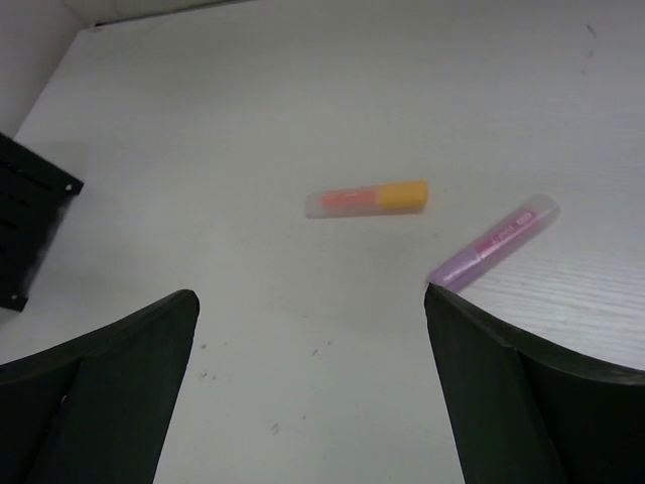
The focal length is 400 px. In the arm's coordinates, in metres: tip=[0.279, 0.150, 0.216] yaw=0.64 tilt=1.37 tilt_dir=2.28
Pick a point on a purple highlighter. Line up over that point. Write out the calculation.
Purple highlighter: pixel (471, 262)
Where the gripper would land: (405, 377)
Gap right in the picture ≈ 0.063 m
Gap up in the picture ≈ 0.080 m
Picture right, in the arm's axes = (cos(yaw), sin(yaw)) = (cos(0.64), sin(0.64)) = (0.802, 0.597)
Picture up, in the arm's axes = (-sin(yaw), cos(yaw)) = (-0.597, 0.802)
Move = gap right * picture right + gap up * picture up = 0.063 * (0.802, 0.597) + 0.080 * (-0.597, 0.802) = (0.003, 0.102) m
Target = tip + move = (0.279, 0.150) + (0.003, 0.102) = (0.282, 0.252) m
Distance to move = sqrt(0.003^2 + 0.102^2) = 0.102 m
Lined up to begin with (within 0.02 m)? 0.102 >= 0.02, so no
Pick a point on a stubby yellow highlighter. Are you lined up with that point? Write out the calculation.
Stubby yellow highlighter: pixel (406, 197)
Where the gripper would land: (405, 377)
Gap right in the picture ≈ 0.021 m
Gap up in the picture ≈ 0.149 m
Picture right, in the arm's axes = (cos(yaw), sin(yaw)) = (cos(0.64), sin(0.64)) = (0.802, 0.597)
Picture up, in the arm's axes = (-sin(yaw), cos(yaw)) = (-0.597, 0.802)
Move = gap right * picture right + gap up * picture up = 0.021 * (0.802, 0.597) + 0.149 * (-0.597, 0.802) = (-0.072, 0.132) m
Target = tip + move = (0.279, 0.150) + (-0.072, 0.132) = (0.207, 0.282) m
Distance to move = sqrt((-0.072)^2 + 0.132^2) = 0.150 m
Lined up (within 0.02 m)? 0.150 >= 0.02, so no
